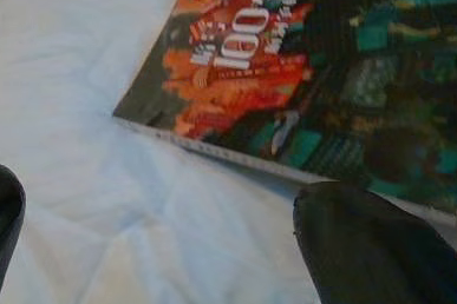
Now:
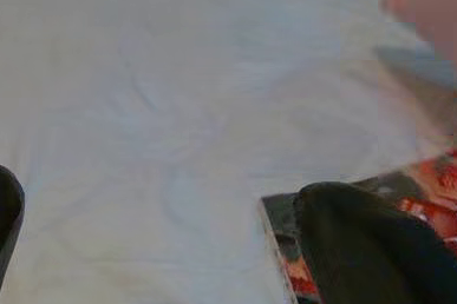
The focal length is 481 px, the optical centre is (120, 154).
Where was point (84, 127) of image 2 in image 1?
out of view
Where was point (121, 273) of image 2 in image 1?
out of view
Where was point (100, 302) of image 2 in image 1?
out of view
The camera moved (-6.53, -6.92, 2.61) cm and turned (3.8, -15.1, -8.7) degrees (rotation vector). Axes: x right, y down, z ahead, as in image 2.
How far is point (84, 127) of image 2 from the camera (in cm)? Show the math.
Match in image 1: out of view, so can't triangulate
Estimated depth ≈ 41.5 cm
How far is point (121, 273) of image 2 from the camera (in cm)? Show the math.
Match in image 1: out of view, so can't triangulate
Estimated depth ≈ 30.0 cm
